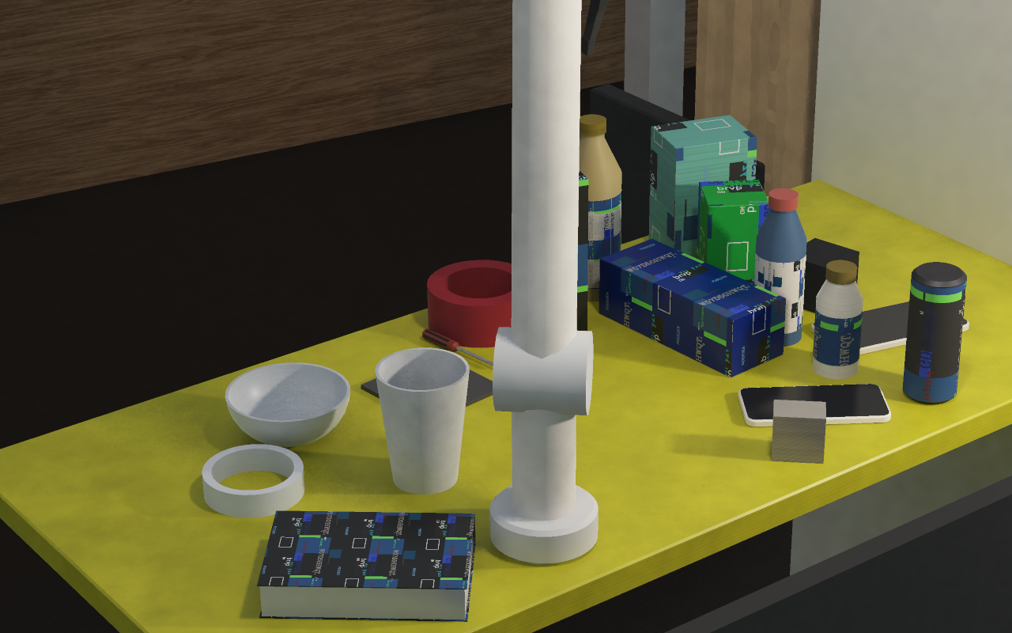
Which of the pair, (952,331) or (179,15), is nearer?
(952,331)

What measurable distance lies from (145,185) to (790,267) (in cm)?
307.9

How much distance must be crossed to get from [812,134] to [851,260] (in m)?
1.311

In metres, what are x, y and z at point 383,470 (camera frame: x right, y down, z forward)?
(-0.115, 0.144, 2.127)

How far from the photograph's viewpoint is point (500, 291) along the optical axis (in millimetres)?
2419

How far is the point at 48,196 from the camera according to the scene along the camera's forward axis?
5114 millimetres

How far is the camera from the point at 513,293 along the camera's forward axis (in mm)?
1909

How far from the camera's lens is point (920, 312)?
2.190 m

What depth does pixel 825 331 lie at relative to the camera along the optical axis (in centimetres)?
226.3

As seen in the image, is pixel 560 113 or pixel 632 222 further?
pixel 632 222

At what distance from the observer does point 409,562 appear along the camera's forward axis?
6.307 ft

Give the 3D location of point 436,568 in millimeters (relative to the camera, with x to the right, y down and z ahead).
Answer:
(-58, 213, 1914)

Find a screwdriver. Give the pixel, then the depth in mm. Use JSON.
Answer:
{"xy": [449, 344], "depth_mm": 2338}

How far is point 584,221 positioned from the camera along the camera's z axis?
2.323 m

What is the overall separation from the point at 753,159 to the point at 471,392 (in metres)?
0.450

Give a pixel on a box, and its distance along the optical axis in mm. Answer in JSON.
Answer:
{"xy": [692, 307], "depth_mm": 2298}

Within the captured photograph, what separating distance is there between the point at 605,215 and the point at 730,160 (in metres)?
0.165

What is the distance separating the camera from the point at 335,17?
17.343 ft

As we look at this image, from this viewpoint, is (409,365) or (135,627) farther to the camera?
(409,365)
